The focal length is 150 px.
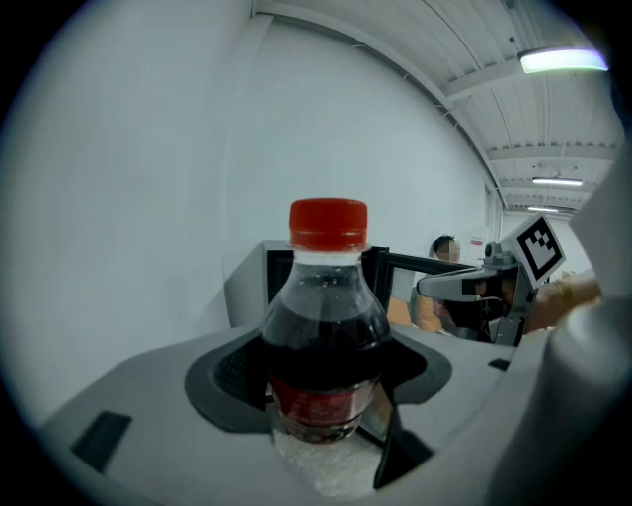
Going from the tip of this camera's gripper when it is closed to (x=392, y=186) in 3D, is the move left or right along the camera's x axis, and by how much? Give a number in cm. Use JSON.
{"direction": "right", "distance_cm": 49.6}

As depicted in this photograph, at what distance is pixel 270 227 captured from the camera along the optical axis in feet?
2.169

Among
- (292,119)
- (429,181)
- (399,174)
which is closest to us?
(292,119)

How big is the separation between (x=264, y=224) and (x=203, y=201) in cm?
27.6

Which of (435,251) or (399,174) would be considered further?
(435,251)

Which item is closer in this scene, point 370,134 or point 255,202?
point 255,202

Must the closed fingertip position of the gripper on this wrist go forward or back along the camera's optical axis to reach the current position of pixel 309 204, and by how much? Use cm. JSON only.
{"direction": "back", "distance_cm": 3.7}

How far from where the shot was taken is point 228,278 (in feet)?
2.048

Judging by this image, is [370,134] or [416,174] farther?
[416,174]

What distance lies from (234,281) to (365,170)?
0.943m

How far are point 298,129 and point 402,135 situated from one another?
2.782 ft

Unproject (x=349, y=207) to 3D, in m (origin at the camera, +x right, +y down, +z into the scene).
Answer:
(0.015, -0.022, 0.071)

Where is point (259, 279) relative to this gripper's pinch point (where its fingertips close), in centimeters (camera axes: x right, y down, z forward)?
(-29.7, 8.1, 57.6)

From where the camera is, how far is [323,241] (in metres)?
0.074

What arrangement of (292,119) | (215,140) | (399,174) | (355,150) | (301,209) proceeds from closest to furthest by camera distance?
(301,209) < (215,140) < (292,119) < (355,150) < (399,174)

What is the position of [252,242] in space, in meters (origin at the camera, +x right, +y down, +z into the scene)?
(-0.303, -0.040, 0.645)

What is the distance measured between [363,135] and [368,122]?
0.461ft

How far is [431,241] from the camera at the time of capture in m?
1.197

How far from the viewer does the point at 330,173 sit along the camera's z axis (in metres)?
0.734

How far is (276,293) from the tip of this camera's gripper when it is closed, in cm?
29.5

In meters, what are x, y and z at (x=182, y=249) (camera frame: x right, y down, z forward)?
(-0.548, -0.007, 0.475)

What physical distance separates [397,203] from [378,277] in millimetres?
735

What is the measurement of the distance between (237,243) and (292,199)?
1.074 feet

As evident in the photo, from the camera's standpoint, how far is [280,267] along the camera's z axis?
14.64 inches

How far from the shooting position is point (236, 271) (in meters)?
0.638

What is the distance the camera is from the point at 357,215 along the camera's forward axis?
0.074 meters

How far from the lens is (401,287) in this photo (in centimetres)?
44.6
